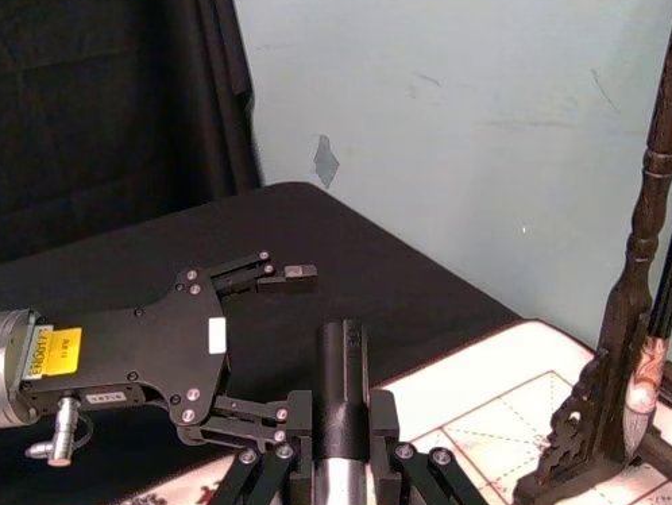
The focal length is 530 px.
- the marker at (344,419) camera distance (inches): 6.2
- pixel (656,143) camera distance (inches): 8.5
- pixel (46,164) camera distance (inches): 31.4
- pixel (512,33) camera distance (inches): 15.3
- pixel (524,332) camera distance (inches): 17.1
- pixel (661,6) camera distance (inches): 11.7
